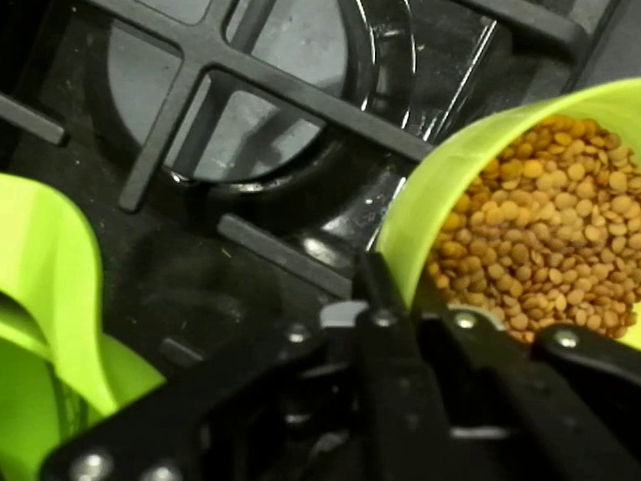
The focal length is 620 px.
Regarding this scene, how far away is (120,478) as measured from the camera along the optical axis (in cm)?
8.2

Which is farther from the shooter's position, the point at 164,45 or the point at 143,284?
the point at 143,284

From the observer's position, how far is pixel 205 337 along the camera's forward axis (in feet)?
1.082

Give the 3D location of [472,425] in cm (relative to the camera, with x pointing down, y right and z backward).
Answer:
(3.2, 2.6, -11.0)

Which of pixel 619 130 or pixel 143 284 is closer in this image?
pixel 619 130

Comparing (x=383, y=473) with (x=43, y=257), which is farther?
(x=43, y=257)

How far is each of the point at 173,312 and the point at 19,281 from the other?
0.171m

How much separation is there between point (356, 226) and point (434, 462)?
23.5cm

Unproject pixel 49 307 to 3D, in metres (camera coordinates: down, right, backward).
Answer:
(0.018, -0.071, -0.158)

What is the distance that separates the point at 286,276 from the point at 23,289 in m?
0.172

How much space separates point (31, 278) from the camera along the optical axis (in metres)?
0.160

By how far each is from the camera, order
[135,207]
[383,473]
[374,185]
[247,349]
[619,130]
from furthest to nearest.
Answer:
[374,185] > [135,207] > [619,130] > [247,349] > [383,473]

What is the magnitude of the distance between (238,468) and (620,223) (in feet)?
0.510

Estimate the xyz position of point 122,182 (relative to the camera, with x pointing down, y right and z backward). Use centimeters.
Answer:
(-3.1, -10.7, -32.6)

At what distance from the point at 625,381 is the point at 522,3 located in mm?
159

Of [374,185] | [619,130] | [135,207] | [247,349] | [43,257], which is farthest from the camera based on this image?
[374,185]

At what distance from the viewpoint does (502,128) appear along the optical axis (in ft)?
0.515

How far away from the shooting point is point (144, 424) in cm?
9.2

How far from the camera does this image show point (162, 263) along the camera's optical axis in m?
0.327

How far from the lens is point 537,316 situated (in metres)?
0.207

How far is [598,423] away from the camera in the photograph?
0.093 m

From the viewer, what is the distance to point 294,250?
0.802 ft
